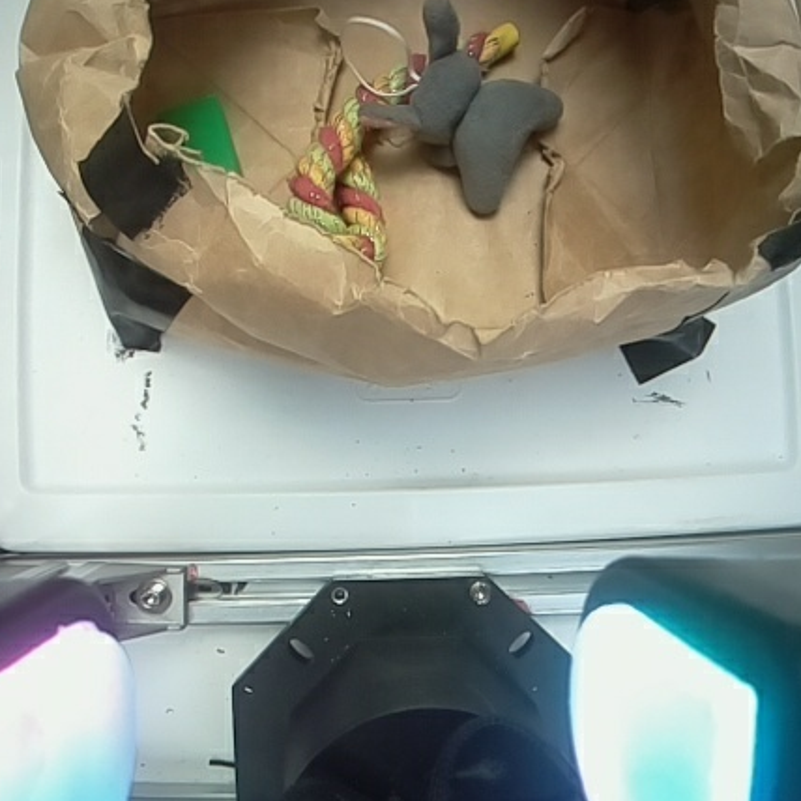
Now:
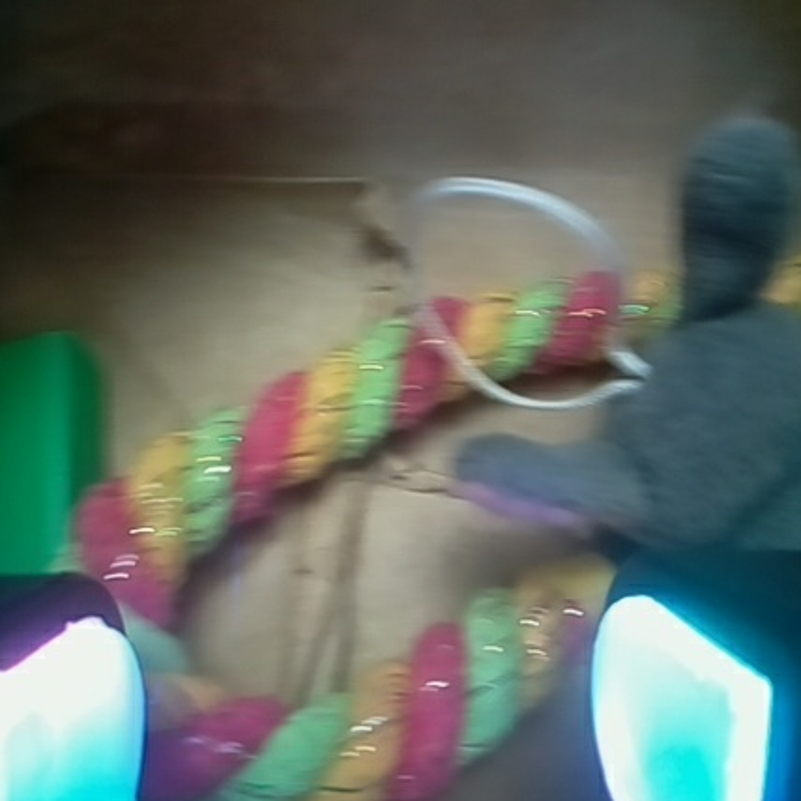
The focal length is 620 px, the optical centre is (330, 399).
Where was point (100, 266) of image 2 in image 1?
[204, 59]
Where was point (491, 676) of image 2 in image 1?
[377, 191]
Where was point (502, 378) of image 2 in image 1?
[378, 90]
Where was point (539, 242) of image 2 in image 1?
[393, 30]
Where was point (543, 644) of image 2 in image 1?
[395, 183]
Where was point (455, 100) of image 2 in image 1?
out of view
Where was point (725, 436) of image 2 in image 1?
[442, 98]
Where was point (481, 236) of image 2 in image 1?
[368, 29]
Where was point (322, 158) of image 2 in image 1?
out of view
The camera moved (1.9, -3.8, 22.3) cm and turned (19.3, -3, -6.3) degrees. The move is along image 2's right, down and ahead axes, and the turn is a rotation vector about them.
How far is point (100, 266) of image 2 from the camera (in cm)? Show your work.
In image 1: (204, 59)
Lens distortion: too large to triangulate
Depth by eye ~ 14.4 cm
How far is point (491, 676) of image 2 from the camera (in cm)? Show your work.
In image 1: (377, 191)
Lens distortion: small
Corrected for the turn = (377, 191) rotated by (-19.3, 3, 6.3) degrees = (417, 414)
Shift in y = 414 - 676 = -262 px
Pixels from centre = 414 - 399 = 15 px
Depth = (focal length * move down - pixels from centre * move ahead) / shift = (620 * (-3.8) - 15 * 22.3) / (-262) = (-2356 - 334.5) / (-262) = -2690.5 / (-262) = 10.3 cm
